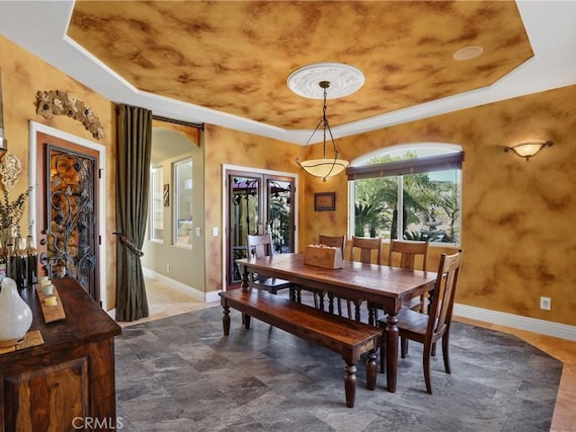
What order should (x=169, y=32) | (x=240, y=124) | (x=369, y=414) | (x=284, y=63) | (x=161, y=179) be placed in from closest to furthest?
(x=369, y=414) < (x=169, y=32) < (x=284, y=63) < (x=240, y=124) < (x=161, y=179)

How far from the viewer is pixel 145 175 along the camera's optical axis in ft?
13.3

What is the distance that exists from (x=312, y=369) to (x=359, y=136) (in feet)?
12.8

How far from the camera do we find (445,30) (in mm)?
2433

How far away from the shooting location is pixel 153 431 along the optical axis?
75.3 inches

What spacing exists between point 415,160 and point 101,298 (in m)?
4.55

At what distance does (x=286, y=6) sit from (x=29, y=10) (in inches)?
68.7

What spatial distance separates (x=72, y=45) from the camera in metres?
2.57

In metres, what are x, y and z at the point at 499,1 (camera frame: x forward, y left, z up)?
(2.09, -1.46, 1.47)

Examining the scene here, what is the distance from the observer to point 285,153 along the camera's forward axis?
19.3 feet

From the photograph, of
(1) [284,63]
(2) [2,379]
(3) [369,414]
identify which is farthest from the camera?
(1) [284,63]

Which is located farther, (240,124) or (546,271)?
(240,124)

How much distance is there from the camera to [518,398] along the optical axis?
2.23 metres

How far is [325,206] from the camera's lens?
5.81m

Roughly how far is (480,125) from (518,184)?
0.87 metres

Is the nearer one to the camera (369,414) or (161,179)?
(369,414)

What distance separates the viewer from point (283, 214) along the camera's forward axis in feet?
19.4

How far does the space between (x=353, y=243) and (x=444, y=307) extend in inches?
62.5

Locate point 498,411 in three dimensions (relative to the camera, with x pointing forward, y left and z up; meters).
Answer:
(2.09, -1.45, -1.35)

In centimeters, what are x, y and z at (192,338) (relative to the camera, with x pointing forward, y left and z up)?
(332, 104, -133)

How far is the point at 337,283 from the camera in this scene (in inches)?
100

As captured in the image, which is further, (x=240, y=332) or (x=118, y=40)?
(x=240, y=332)

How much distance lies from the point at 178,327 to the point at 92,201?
178 cm
